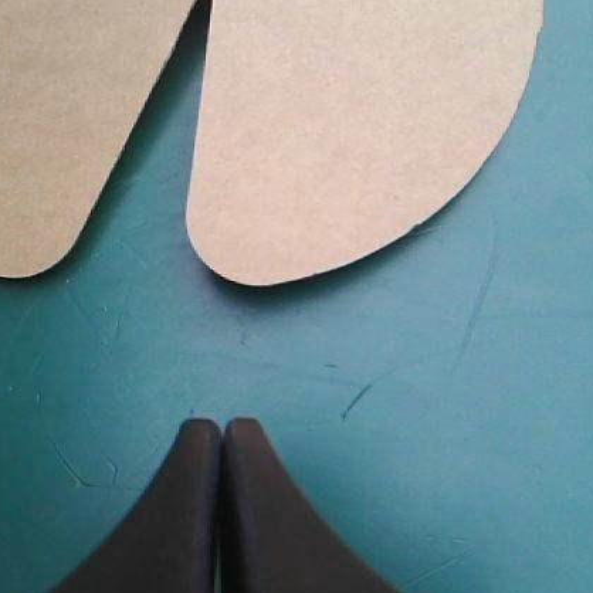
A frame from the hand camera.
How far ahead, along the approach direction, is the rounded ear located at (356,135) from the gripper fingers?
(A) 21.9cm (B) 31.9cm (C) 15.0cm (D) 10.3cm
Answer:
D
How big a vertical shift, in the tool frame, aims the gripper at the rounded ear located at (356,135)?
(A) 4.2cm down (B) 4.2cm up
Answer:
B
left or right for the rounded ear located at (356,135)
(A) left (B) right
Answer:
B
